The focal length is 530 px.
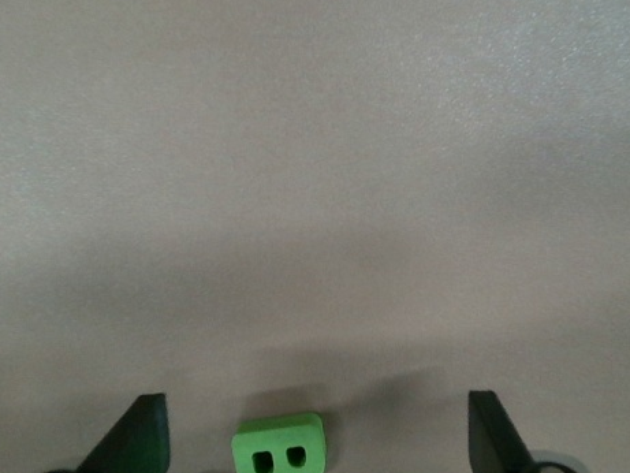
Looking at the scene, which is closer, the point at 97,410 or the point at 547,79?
the point at 547,79

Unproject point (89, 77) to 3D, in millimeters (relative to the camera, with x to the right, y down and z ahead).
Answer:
(-77, -54, 183)

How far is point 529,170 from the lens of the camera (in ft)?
0.572

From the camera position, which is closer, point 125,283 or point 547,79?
point 547,79

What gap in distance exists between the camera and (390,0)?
0.171m

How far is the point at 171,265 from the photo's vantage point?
0.619 ft

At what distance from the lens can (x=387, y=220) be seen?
7.11 inches

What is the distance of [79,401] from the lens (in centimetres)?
19.8

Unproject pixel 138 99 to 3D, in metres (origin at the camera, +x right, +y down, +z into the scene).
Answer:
(-0.060, -0.047, 0.182)

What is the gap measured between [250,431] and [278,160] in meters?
0.095

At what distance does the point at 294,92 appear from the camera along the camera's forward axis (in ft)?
0.583

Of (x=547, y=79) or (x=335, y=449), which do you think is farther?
(x=335, y=449)

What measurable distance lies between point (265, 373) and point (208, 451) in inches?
1.43

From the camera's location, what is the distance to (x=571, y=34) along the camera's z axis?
16.8 centimetres

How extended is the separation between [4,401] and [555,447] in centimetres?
19.9

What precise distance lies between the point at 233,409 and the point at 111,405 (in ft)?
0.144

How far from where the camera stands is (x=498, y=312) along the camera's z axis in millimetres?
181

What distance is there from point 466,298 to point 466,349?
18mm

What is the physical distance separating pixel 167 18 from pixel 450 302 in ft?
0.448

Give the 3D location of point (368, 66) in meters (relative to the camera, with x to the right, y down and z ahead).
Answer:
(0.018, -0.057, 0.174)

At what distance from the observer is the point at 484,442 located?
0.423 ft
